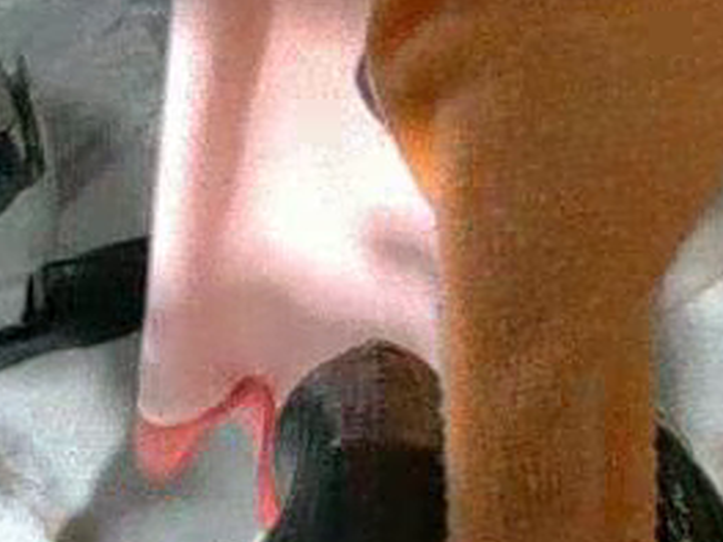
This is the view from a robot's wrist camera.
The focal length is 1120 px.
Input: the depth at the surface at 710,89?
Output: Maybe 6.2cm.
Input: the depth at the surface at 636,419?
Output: Maybe 6.1cm.
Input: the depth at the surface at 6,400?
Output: Maybe 75.8cm.
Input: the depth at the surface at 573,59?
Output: Maybe 6.1cm.
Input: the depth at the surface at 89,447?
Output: Maybe 72.2cm.
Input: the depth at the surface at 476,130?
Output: Maybe 6.2cm.
